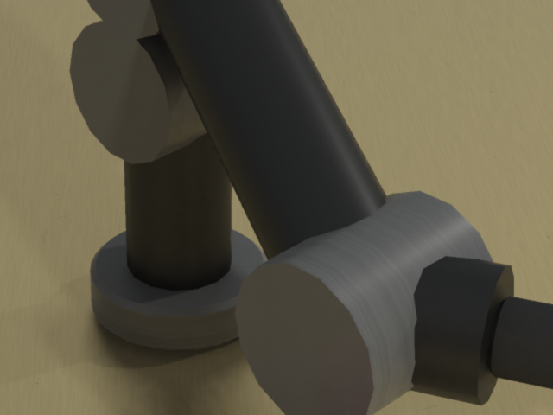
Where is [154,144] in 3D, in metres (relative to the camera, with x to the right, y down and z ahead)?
(-0.079, -0.040, 1.076)

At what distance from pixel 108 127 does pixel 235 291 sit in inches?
5.89

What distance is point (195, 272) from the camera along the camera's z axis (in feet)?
3.791

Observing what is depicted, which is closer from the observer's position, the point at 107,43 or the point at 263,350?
the point at 263,350

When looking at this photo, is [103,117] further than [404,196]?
Yes

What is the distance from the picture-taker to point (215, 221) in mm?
1145

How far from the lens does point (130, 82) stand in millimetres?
1070

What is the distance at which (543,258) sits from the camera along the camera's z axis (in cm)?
127.2

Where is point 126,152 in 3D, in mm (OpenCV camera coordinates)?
(-99, -36, 1100)

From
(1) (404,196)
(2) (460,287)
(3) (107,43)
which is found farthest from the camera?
(3) (107,43)

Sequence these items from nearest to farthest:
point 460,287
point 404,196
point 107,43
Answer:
point 460,287, point 404,196, point 107,43

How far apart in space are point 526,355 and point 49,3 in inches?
37.20

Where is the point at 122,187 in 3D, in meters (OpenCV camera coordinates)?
(-0.125, -0.016, 1.356)

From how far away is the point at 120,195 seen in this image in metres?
1.343

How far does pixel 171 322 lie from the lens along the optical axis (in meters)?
1.142

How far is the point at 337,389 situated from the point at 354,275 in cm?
6.0

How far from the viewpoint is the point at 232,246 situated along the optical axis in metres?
1.212

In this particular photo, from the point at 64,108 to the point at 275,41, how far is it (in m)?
0.542

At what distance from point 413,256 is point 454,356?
57 millimetres

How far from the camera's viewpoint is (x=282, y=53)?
961 millimetres

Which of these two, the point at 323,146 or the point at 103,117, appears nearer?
the point at 323,146

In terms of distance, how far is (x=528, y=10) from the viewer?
1.682 metres

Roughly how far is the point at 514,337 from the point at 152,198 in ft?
1.162
